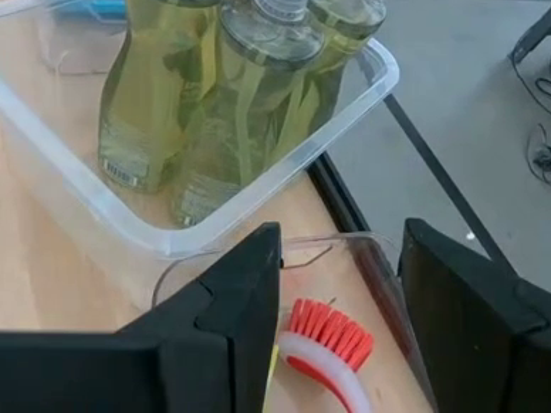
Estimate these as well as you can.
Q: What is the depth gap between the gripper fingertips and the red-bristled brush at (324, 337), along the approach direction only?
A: 16.5 cm
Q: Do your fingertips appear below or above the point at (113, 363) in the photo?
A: above
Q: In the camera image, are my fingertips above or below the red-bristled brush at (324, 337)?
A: above
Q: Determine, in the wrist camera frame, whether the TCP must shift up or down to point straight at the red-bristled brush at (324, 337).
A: down
